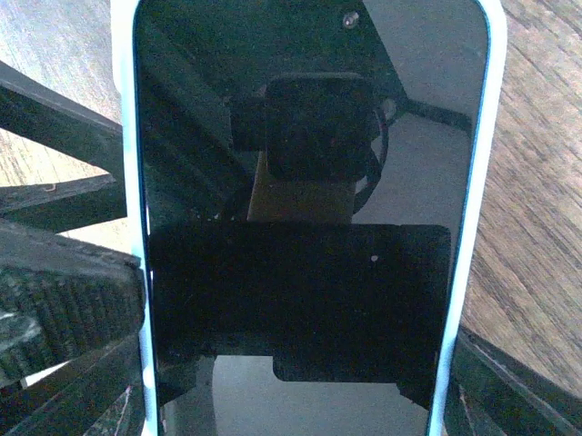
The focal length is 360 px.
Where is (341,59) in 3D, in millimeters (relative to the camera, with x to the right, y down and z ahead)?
(10, -30, 68)

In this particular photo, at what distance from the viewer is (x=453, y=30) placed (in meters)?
0.066

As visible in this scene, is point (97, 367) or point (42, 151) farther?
point (42, 151)

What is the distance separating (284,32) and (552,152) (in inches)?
3.64

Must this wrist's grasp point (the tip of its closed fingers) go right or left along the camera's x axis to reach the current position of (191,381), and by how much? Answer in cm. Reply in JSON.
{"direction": "left", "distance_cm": 2.5}

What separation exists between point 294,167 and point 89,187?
5.6cm

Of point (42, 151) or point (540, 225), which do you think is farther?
point (42, 151)

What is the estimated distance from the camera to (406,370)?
0.270 ft

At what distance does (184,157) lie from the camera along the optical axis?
7.2 cm

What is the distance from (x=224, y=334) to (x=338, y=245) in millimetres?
33

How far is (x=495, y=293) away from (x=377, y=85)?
83mm

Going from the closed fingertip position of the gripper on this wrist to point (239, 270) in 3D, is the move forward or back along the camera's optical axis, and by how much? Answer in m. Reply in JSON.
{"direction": "back", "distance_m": 0.018}

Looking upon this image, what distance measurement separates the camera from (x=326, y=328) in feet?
0.264

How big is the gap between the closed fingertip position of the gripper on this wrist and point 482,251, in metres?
0.068

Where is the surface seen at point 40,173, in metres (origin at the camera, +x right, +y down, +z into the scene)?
(-0.147, -0.027, 0.207)

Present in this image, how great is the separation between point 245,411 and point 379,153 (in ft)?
0.223

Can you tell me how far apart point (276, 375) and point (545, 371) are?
8.5 cm

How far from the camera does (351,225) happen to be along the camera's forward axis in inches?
2.96

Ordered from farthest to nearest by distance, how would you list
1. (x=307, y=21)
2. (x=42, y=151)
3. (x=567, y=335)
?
(x=42, y=151) → (x=567, y=335) → (x=307, y=21)

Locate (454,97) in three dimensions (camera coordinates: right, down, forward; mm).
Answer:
(32, -24, 69)

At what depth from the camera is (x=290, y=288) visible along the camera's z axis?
78 mm

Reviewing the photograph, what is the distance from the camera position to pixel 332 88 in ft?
0.226

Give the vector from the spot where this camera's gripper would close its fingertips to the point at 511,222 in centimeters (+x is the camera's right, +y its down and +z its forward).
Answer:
(6.9, -3.3, 1.6)

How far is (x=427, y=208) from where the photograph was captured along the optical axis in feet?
0.243

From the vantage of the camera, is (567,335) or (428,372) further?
(567,335)

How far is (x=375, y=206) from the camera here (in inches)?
2.92

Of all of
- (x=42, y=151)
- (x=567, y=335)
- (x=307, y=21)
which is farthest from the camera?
(x=42, y=151)
